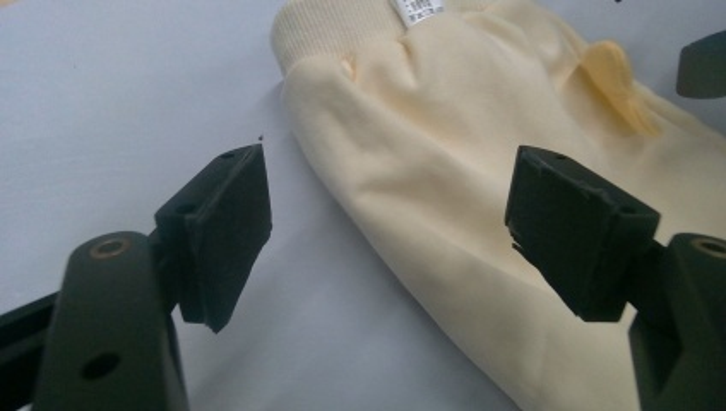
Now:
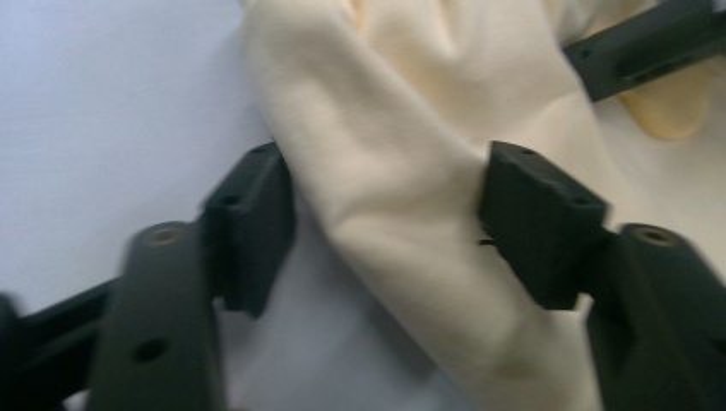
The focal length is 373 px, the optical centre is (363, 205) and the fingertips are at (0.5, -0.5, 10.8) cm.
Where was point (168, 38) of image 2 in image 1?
[231, 90]
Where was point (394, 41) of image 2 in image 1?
[377, 83]
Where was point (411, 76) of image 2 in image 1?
[393, 103]
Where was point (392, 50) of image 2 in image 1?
[376, 88]
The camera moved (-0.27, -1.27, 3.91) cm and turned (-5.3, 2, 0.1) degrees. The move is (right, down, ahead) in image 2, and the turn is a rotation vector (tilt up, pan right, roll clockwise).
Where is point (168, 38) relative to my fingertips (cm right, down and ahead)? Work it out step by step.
Same point in image 1: (231, 90)
Lens distortion: small
Corrected for the turn = (231, 90) rotated by (5.3, -2, -0.1) degrees = (211, 49)
Disparity in x = 211 − 168 = 43 px
Pixels from centre = 211 − 363 = -152 px
Depth = (focal length × move right − pixels from centre × move ahead) ÷ disparity = (373 × (-0.27) − (-152) × 3.91) ÷ 43 = (-100.71 − (-594.32)) ÷ 43 = 493.61 ÷ 43 = 11.5 cm
Right of the camera = (x − centre x) × depth ÷ focal length = (168 − 363) × 11.5 ÷ 373 = -6.0 cm
Down from the camera = (y − centre y) × depth ÷ focal length = (38 − 205) × 11.5 ÷ 373 = -5.1 cm
Offset = (right, down, depth) − fingertips = (-6.0, -5.1, 11.5) − (0.5, -0.5, 10.8) = (-6.5, -4.6, 0.7) cm
Would closing now pinch that exact spot? no
